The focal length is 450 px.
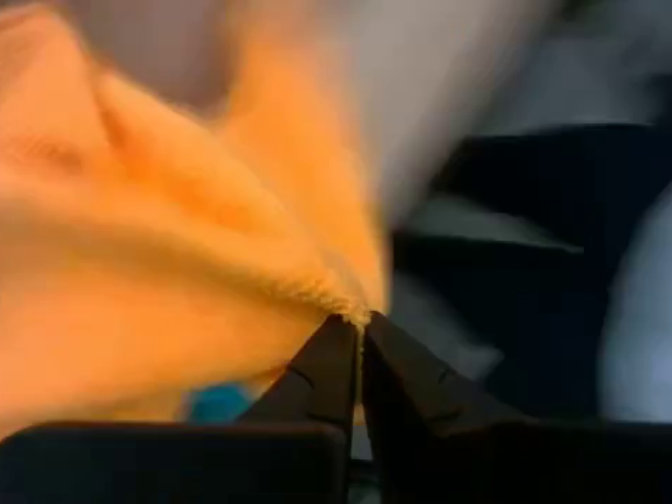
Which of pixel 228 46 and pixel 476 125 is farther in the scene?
pixel 476 125

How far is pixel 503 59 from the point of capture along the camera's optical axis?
0.342 meters

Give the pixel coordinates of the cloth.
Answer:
(79, 266)

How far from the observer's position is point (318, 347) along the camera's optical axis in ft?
0.269

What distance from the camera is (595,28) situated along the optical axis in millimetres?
348

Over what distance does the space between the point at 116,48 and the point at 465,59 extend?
0.754 ft

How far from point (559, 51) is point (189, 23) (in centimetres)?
27.4

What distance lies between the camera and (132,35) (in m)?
0.218

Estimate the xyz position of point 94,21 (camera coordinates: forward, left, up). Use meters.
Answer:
(0.206, 0.113, 0.108)

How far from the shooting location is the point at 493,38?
33.0 cm

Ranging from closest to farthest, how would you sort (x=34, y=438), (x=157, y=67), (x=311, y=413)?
1. (x=34, y=438)
2. (x=311, y=413)
3. (x=157, y=67)

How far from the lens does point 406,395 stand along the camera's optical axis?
6.7 centimetres

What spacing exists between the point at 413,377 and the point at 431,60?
0.946ft

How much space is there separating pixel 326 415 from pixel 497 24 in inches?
13.58

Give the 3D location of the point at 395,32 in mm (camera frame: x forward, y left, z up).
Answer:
(290, -38, 139)

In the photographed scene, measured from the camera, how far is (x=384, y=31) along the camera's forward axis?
28.6 centimetres

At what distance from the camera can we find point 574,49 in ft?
1.182
